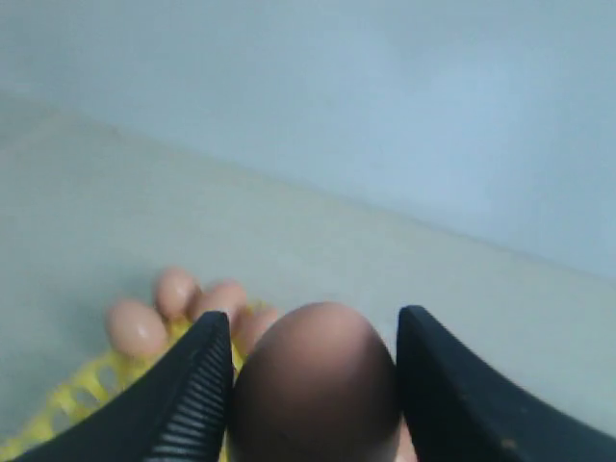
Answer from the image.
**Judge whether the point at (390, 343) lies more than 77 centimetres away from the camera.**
no

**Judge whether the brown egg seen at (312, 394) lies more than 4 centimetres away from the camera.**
yes

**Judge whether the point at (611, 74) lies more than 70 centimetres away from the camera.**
no

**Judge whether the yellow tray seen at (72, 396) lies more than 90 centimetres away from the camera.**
no

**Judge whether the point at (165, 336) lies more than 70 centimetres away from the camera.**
no

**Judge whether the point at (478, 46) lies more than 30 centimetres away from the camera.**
yes

